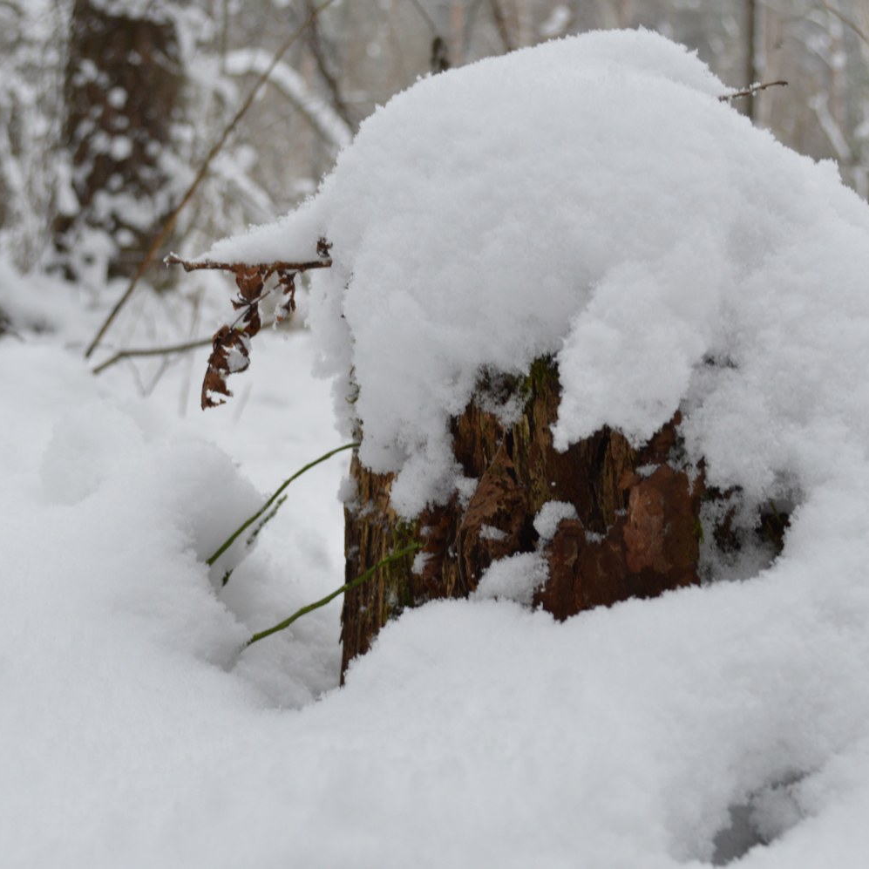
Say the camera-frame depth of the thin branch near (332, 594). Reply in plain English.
In this image, the depth of the thin branch near (332, 594) is roughly 61.5 centimeters.

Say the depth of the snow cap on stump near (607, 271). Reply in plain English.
In this image, the depth of the snow cap on stump near (607, 271) is roughly 56.0 centimeters.

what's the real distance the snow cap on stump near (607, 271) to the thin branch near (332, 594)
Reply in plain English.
A string stretched from the snow cap on stump near (607, 271) to the thin branch near (332, 594) would measure 28.2 centimeters.

